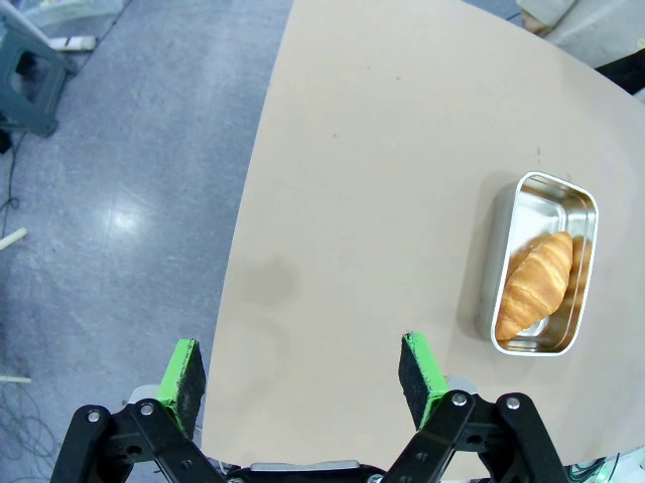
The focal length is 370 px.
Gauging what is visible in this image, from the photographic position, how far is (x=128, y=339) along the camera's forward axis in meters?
1.173

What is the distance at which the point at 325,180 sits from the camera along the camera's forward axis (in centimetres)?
35.7

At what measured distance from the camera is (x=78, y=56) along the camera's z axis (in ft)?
3.680

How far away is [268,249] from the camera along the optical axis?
0.355m

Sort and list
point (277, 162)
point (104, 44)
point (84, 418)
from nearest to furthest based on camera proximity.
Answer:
point (84, 418) < point (277, 162) < point (104, 44)

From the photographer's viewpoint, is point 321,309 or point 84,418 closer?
point 84,418

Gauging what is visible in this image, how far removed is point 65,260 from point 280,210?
1.234 metres

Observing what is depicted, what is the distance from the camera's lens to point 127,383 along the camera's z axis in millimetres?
1181

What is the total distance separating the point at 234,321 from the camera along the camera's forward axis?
35.5cm

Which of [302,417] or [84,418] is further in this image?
[302,417]

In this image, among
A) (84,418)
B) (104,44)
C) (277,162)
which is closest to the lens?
(84,418)

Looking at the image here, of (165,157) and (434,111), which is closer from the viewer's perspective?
(434,111)

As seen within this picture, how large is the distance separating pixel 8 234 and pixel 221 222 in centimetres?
99.5

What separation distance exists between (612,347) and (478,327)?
255 millimetres

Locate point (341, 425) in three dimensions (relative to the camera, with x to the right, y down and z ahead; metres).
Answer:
(0.020, 0.196, 0.370)

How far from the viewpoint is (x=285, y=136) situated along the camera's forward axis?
35.1 centimetres

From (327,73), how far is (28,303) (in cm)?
151.7

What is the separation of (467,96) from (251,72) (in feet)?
3.258

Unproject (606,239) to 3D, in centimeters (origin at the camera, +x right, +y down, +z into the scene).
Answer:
(38.4, -0.9, 39.2)

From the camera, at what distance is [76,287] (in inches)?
45.60

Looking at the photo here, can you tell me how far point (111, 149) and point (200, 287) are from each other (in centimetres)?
60.7

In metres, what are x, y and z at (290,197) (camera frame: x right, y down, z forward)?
(-0.031, -0.048, 0.355)

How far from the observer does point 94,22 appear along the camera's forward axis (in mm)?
1117
